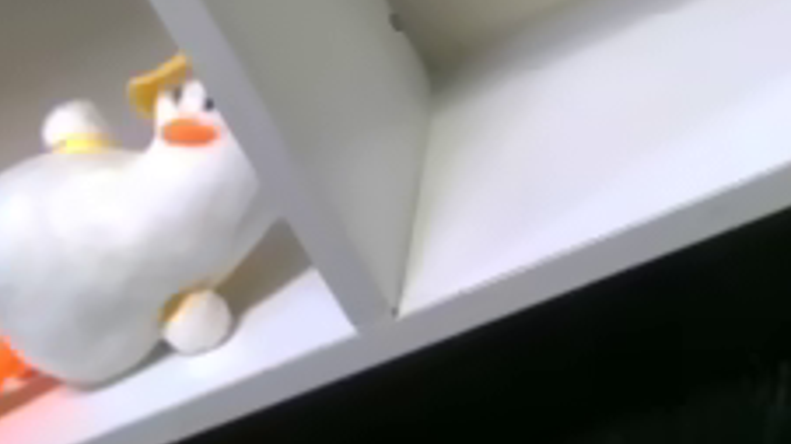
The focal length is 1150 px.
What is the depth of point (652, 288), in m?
0.438
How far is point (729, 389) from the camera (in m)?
0.370
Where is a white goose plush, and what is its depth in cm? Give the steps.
Pixel: (110, 232)
Opposite edges: (20, 167), (110, 379)
Span in pixels = sqrt((110 - 20)^2 + (379 - 167)^2) = 230 px
Real span ≈ 7.5 cm
Distance from the camera = focal length * real span / span in pixels = 1150 * 7.5 / 230 = 37.5 cm
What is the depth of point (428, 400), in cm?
45.0
